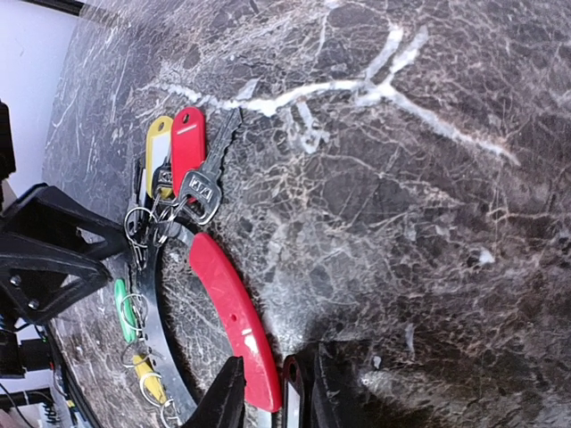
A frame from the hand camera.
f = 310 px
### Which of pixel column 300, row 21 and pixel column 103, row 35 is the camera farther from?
pixel column 103, row 35

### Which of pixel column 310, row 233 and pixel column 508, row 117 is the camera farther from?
pixel column 310, row 233

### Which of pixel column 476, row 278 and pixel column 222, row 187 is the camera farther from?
pixel column 222, row 187

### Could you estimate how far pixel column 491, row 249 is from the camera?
~65 millimetres

